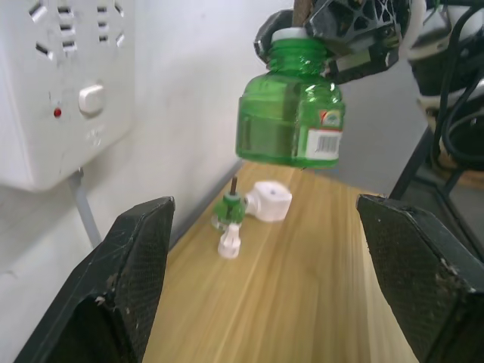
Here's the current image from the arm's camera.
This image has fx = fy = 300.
After rotating the image 180 degrees, would the small white cap at (290, 33) be shown higher than the barcode label at (323, 143)?
no

Claim one says the barcode label at (323, 143) is the smaller object; claim two says the green bottle at (291, 109) is the smaller object. Which is wrong, claim two or claim one?
claim two

